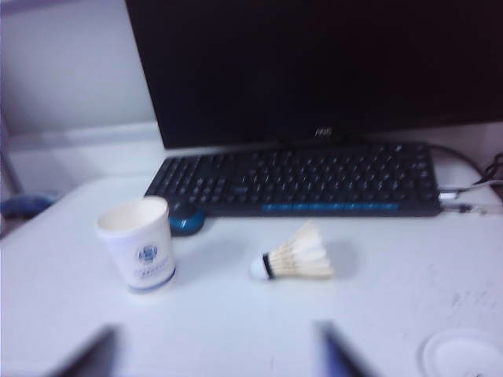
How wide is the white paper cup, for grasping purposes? 0.060 m
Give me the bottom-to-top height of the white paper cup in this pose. 0.097 m
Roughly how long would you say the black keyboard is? 0.437 m
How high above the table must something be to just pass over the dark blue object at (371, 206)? 0.021 m
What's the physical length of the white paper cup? 0.098 m
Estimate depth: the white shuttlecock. 0.366 m
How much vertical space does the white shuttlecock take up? 0.051 m
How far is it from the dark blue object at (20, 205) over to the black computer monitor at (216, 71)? 0.566 m
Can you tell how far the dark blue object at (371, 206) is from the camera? 0.465 m
